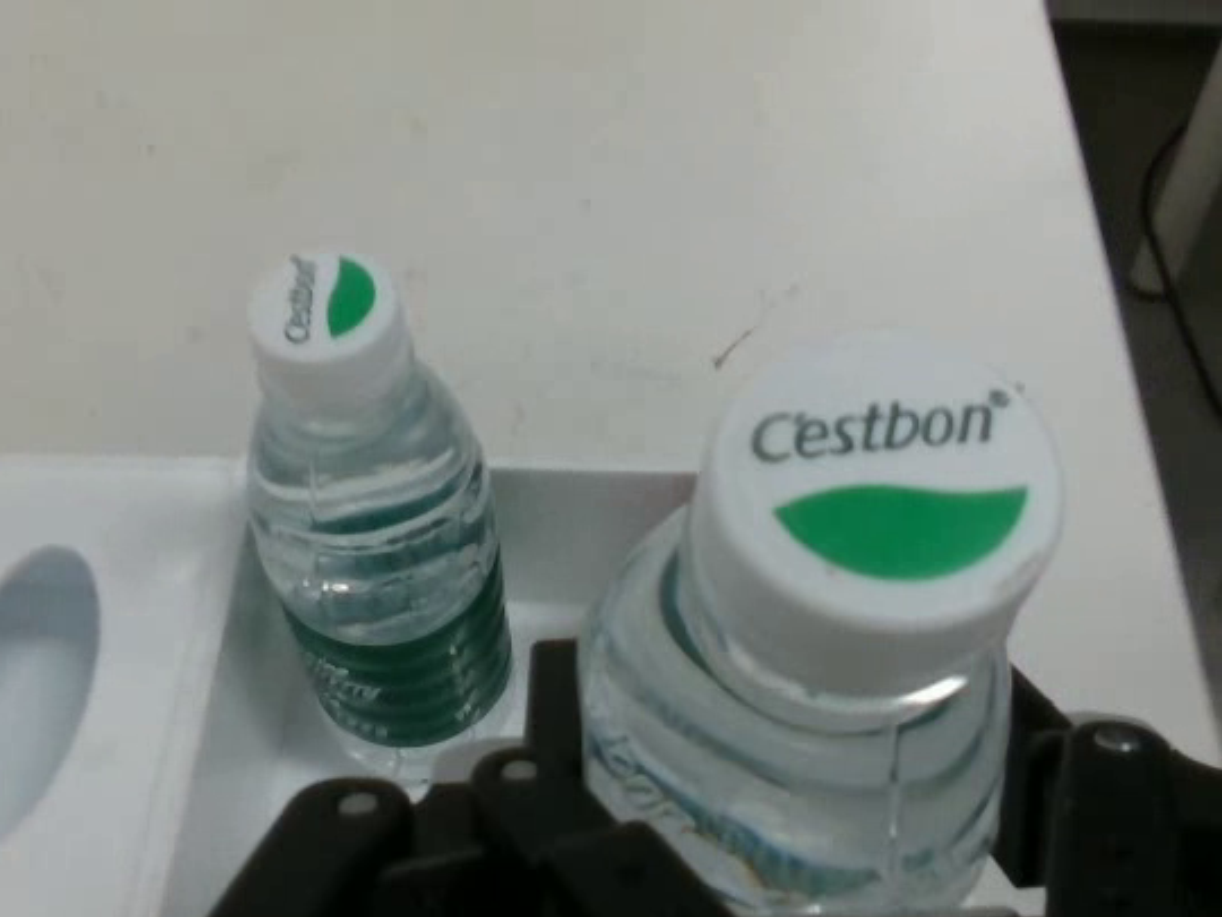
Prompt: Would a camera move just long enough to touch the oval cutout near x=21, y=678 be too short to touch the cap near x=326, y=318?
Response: no

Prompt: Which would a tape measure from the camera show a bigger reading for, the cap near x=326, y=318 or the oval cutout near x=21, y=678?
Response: the oval cutout

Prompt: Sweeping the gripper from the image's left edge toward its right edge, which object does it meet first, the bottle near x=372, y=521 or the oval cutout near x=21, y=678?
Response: the oval cutout

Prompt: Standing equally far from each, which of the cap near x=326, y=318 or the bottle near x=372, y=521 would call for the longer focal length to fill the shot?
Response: the cap

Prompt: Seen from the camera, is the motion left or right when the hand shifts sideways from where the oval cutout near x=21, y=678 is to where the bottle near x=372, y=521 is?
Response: right

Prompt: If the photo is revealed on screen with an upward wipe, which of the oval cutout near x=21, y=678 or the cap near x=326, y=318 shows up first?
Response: the oval cutout

